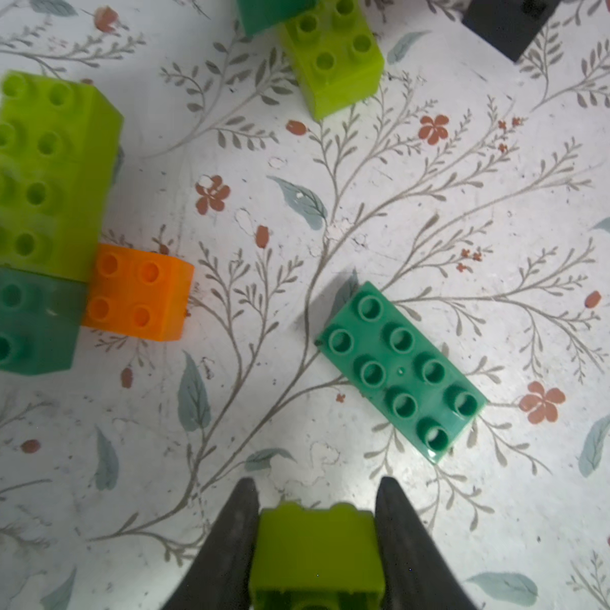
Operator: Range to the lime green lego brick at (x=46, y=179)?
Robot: around 4.6 inches
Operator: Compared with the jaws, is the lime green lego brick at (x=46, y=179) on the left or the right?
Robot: left
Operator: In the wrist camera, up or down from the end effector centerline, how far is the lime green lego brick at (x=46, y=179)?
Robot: up: 2.8 inches
